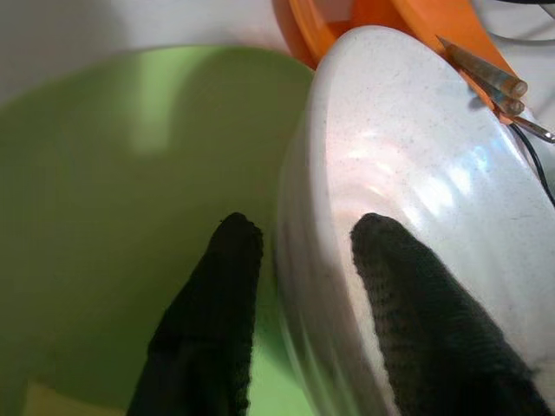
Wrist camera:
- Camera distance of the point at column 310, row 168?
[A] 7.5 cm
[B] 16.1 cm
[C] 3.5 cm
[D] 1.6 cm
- A
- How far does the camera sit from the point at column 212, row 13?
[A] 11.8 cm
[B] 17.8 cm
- B
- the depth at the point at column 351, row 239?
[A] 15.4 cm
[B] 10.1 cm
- B
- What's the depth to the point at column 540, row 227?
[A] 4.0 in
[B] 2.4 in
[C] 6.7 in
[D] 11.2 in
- C
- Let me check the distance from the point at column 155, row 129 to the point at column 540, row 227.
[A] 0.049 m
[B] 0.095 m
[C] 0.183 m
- C
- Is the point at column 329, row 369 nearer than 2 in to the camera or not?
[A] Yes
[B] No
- B
